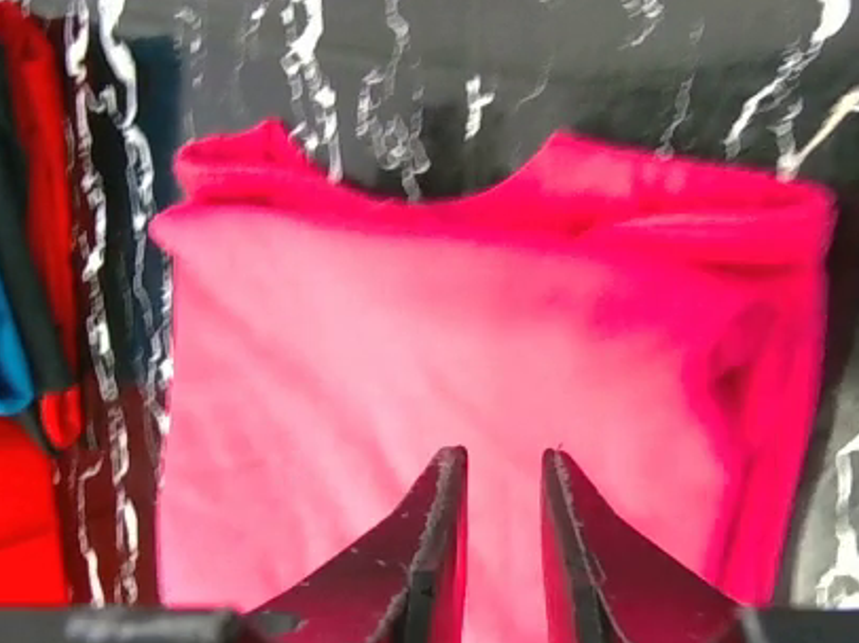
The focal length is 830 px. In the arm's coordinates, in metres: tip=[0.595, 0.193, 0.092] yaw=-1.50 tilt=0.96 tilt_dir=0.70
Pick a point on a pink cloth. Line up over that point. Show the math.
Pink cloth: at (614, 307)
Spot straight below the gripper: (640, 421)
Error right in the picture ≈ -0.005 m
Error up in the picture ≈ 0.024 m
Picture right, in the arm's axes = (cos(yaw), sin(yaw)) = (cos(-1.50), sin(-1.50)) = (0.071, -0.997)
Picture up, in the arm's axes = (-sin(yaw), cos(yaw)) = (0.997, 0.071)
Move = error right × picture right + error up × picture up = -0.005 × (0.071, -0.997) + 0.024 × (0.997, 0.071) = (0.024, 0.007) m
Target = tip + move = (0.595, 0.193) + (0.024, 0.007) = (0.619, 0.200) m
Length of the move = √(0.024² + 0.007²) = 0.025 m
Lined up before moving (within 0.02 m)? 0.025 ≥ 0.02, so no
